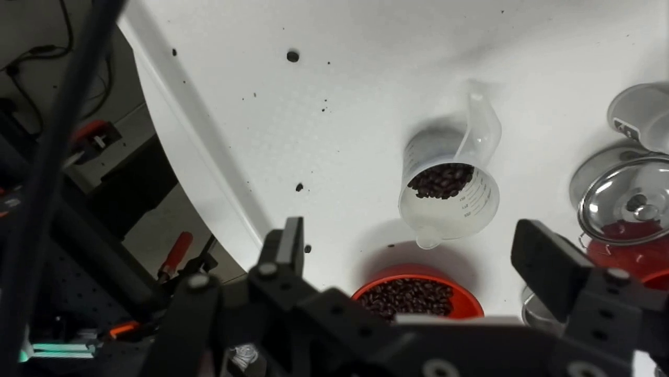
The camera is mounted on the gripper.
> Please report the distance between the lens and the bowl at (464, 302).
Maybe 481 millimetres.
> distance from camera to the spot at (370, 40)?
About 353 millimetres.
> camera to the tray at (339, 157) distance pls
Estimated at 419 millimetres.
